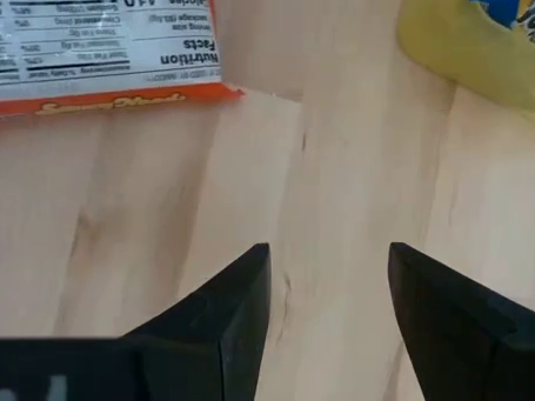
What translation of the gripper, in its own frame, lands the fingertips on the red-and-yellow Maruchan noodle packet at (48, 47)? Roughly is fine. Say it as you would aloud.
left: ninety-nine millimetres, up: fifty-seven millimetres and forward: forty-seven millimetres

